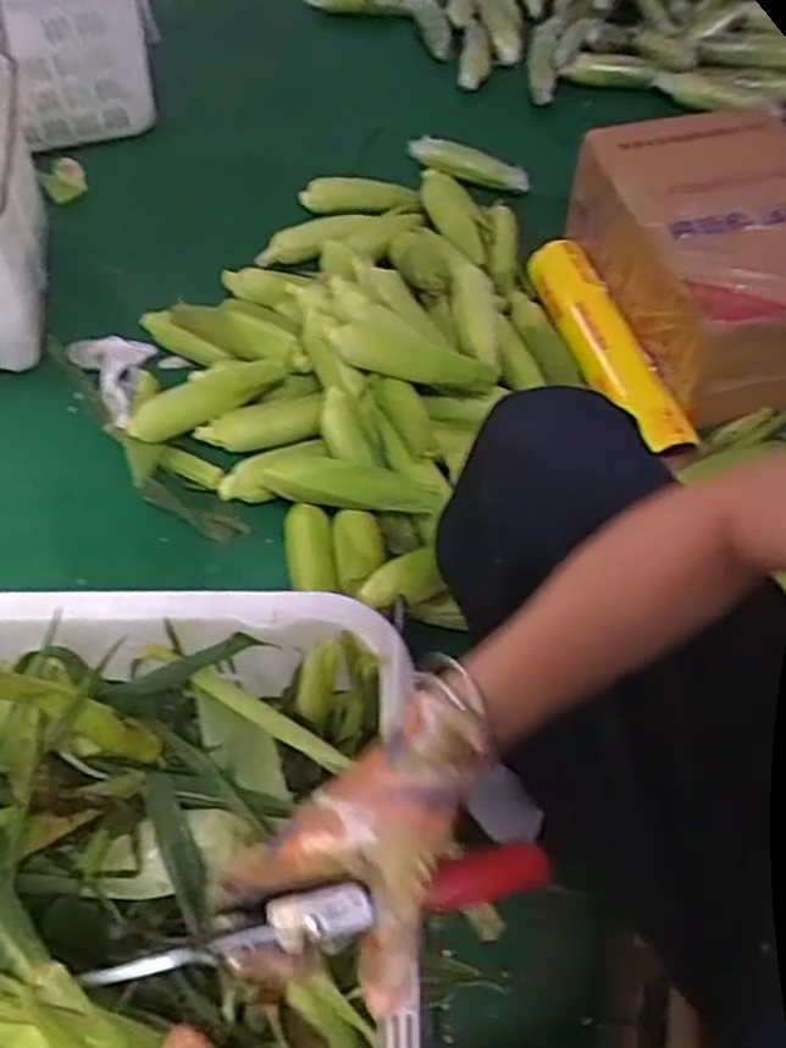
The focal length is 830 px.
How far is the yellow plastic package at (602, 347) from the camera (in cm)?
116.1
